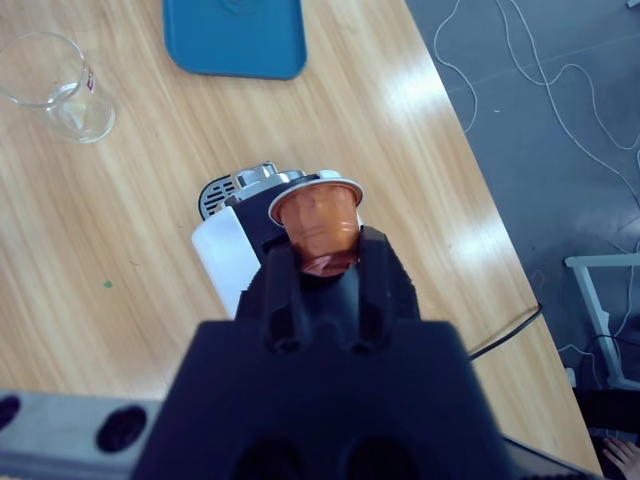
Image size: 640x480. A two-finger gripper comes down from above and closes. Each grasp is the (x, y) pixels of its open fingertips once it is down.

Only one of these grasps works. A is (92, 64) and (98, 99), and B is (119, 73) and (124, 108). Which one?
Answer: A

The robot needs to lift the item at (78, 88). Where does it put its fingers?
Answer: [[71, 106], [105, 63]]

